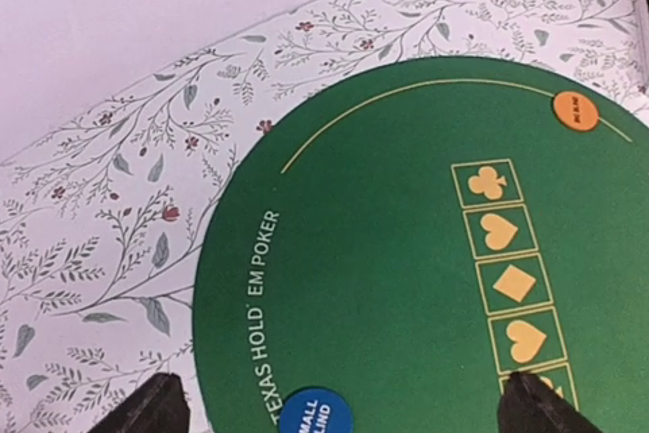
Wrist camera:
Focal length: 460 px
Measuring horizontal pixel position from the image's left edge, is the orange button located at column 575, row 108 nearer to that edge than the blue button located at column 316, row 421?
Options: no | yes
no
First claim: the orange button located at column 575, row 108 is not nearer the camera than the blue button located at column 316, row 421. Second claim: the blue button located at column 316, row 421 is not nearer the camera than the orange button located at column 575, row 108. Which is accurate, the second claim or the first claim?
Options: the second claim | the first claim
the first claim
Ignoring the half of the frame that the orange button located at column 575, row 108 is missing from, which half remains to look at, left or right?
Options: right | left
right
